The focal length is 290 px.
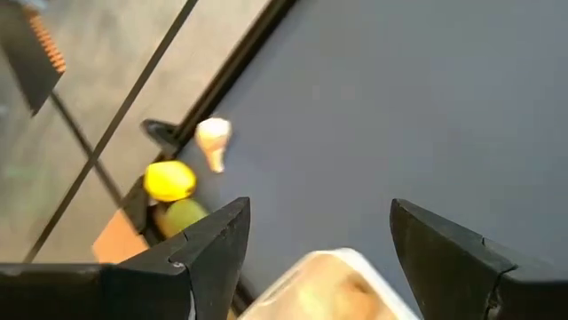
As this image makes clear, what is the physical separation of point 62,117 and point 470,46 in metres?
2.479

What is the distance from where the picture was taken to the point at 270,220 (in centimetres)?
34.2

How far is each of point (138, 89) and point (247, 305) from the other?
1.682 meters

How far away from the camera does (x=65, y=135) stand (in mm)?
1975

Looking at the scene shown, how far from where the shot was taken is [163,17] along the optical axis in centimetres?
166.3

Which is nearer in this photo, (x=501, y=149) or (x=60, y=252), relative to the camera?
(x=501, y=149)

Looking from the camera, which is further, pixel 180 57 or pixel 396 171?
pixel 180 57

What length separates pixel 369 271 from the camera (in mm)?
269

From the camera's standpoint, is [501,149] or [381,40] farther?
[381,40]

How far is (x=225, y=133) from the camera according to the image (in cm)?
35.1

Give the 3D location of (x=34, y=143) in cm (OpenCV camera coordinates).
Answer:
(-188.9, -14.4, 212.8)

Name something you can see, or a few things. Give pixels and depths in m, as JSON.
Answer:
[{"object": "lemon", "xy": [169, 180], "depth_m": 0.349}, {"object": "garlic bulb", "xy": [213, 139], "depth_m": 0.342}, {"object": "lime", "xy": [180, 214], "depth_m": 0.338}]

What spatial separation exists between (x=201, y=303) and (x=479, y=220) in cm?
27.5

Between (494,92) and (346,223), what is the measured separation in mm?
188

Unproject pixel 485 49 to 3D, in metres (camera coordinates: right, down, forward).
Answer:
(0.187, -0.107, 0.268)

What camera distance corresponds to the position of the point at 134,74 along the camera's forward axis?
1726mm

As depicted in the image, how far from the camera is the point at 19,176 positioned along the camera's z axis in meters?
2.171

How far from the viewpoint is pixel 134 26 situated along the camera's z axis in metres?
1.766
